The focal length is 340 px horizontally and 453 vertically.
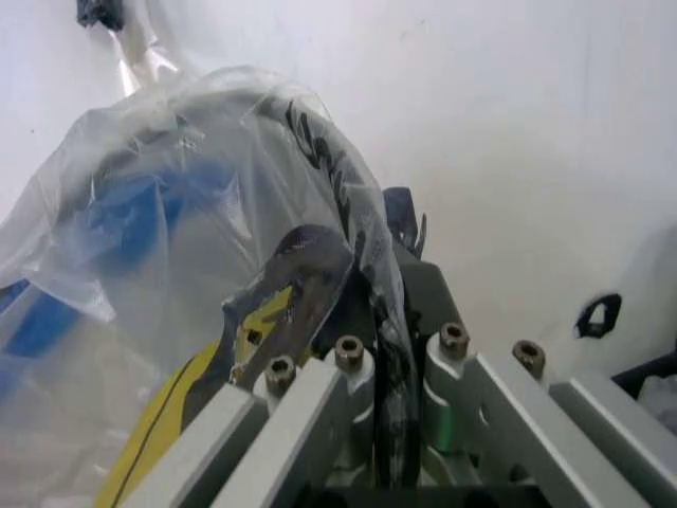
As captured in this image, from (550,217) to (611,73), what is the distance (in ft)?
0.39

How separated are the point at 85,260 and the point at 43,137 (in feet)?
0.75

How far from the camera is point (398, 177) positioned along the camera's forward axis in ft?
1.19

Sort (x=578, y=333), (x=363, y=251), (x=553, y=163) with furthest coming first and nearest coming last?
(x=578, y=333) → (x=553, y=163) → (x=363, y=251)

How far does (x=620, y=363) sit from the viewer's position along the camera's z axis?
48.1cm

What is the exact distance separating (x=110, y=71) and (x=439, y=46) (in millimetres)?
304

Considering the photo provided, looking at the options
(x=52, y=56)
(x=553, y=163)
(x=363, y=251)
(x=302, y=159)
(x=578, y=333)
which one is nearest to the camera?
(x=363, y=251)

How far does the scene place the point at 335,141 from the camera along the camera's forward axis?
12.1cm

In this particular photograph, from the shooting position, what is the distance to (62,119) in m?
0.32

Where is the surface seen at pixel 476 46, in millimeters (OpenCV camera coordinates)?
(135, -150, 321)

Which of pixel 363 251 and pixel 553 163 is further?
pixel 553 163

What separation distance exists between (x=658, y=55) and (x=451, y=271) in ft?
0.83

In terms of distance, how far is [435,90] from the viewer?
13.13 inches

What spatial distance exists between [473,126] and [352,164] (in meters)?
0.28

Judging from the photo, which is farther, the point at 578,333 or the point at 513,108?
the point at 578,333

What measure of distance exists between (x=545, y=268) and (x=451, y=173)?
6.38 inches

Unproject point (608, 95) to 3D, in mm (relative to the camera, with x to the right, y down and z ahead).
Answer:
(282, -124, 346)

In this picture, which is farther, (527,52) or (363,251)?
(527,52)

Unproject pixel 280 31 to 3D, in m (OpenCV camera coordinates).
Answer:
(-0.047, -0.153, 0.308)

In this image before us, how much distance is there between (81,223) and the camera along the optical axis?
0.17m

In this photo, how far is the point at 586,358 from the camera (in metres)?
0.47

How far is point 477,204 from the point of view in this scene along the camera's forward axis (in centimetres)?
38.0

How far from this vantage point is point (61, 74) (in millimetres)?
310
